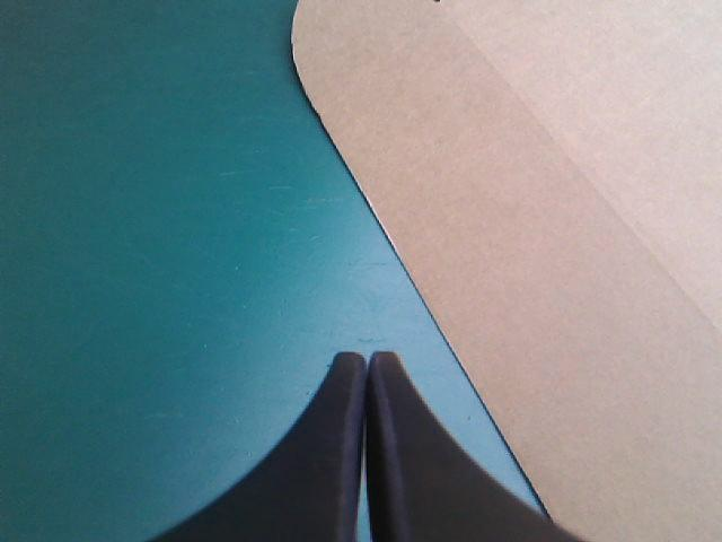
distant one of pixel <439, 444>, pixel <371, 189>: Pixel <371, 189>
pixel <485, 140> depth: 29.1 cm
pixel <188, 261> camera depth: 28.0 cm
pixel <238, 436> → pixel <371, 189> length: 14.1 cm
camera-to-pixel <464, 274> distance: 26.7 cm
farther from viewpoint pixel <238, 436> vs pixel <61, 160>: Pixel <61, 160>
